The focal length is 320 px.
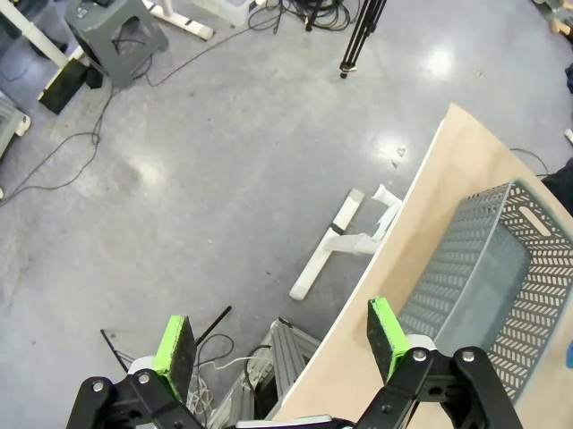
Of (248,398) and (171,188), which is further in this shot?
(171,188)

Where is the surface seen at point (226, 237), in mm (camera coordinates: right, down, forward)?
(-242, 76, 1294)

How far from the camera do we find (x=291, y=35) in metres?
1.366

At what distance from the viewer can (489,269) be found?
461mm

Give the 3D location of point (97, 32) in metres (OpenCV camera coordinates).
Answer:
(-0.697, -0.688, 0.909)

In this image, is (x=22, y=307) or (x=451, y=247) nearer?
(x=451, y=247)

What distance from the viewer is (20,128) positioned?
116.6 cm

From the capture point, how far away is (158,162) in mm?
1286

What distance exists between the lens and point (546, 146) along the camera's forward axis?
1470mm

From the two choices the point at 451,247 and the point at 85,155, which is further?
the point at 85,155

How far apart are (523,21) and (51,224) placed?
10.378 ft

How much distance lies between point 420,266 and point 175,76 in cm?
132.1

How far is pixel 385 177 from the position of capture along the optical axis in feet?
4.452

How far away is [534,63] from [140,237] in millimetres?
2533

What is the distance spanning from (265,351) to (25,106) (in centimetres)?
173.2

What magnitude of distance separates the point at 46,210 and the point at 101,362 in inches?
29.78

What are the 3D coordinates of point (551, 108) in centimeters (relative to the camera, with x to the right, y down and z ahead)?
(172.1, -71.4, 149.7)

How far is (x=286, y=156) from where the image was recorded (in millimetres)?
1328

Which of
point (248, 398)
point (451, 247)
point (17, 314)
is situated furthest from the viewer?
point (17, 314)

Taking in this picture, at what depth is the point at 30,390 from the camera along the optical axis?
116.4 cm

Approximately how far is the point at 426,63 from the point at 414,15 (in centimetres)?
32.8

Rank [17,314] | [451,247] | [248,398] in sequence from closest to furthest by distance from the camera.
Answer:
[451,247] → [248,398] → [17,314]

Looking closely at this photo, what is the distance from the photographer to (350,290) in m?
1.323
